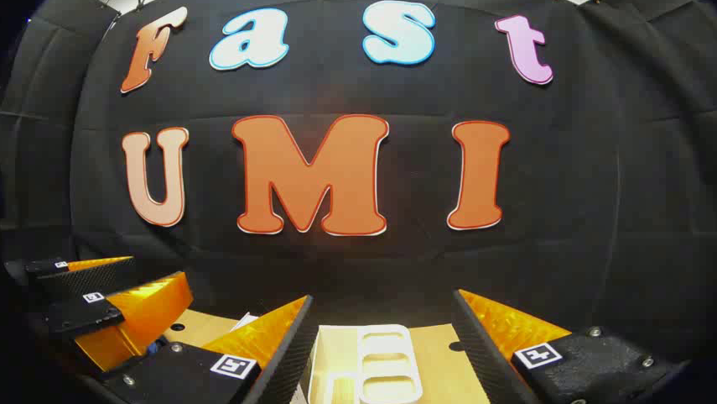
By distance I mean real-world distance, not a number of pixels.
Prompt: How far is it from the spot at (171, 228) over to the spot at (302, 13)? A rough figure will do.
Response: Approximately 77 cm

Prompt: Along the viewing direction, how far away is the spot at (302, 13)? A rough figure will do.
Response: Approximately 55 cm

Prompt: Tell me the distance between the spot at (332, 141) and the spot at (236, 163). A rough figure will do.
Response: Approximately 24 cm

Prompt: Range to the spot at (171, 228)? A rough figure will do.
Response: Approximately 62 cm

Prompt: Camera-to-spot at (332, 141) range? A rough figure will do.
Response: Approximately 57 cm

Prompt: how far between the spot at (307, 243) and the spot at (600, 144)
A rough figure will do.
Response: Approximately 94 cm

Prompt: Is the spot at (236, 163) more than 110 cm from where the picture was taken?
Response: No

